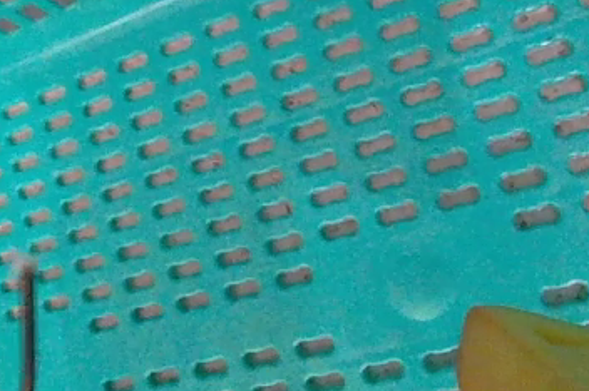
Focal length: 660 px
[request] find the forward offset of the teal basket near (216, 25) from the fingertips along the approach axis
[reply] Roughly 10.9 centimeters
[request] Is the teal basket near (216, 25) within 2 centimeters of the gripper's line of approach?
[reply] Yep
